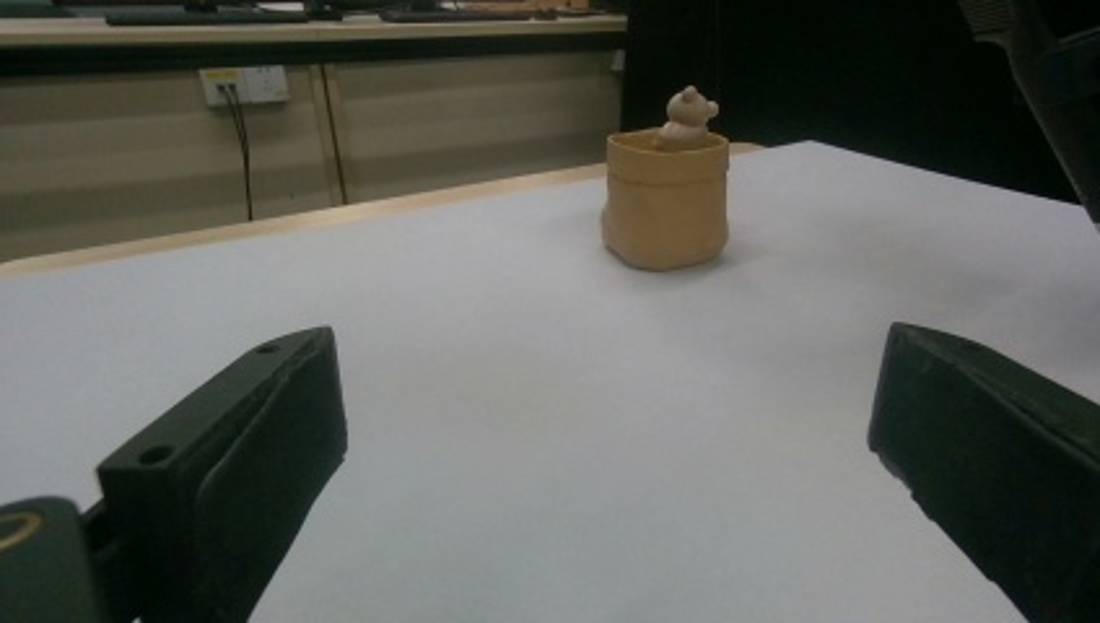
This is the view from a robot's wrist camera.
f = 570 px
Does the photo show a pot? Yes.
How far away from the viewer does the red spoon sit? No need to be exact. I don't see a red spoon.
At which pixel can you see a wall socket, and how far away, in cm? x=245, y=86, 125 centimeters
